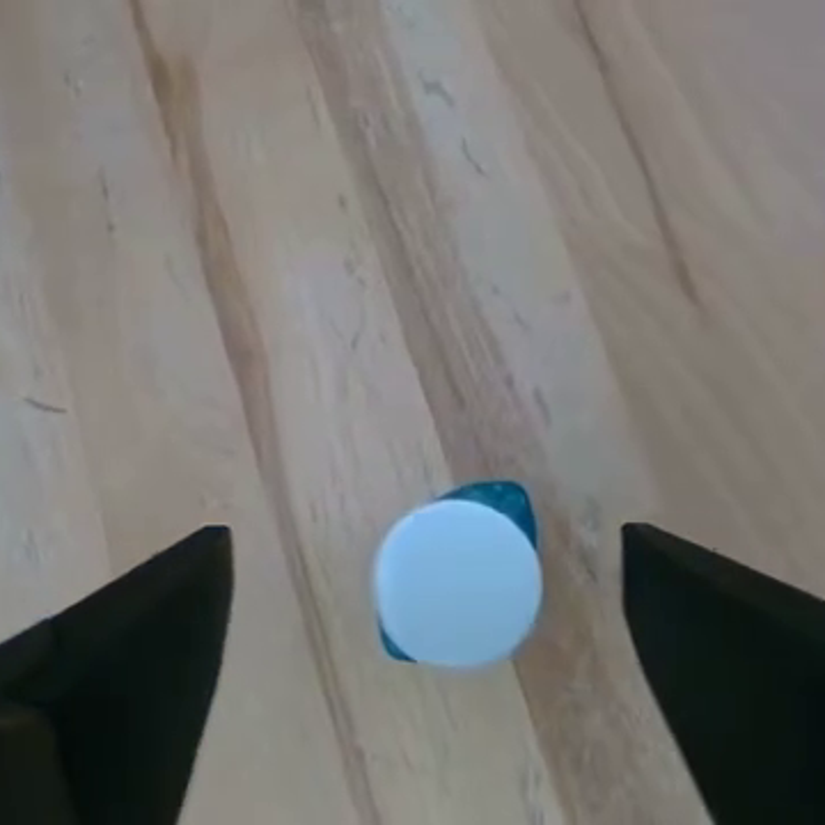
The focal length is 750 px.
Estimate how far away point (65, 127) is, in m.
0.22
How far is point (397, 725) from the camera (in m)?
0.18
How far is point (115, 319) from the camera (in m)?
0.21
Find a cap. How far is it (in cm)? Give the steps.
Position in the image: (457, 580)
Endpoints: (374, 575), (541, 575)
Size in pixels = 541 − 374 = 167 px
Real size ≈ 2.3 cm
Distance = focal length × real size ÷ size in pixels = 750 × 2.3 ÷ 167 = 10.3 cm
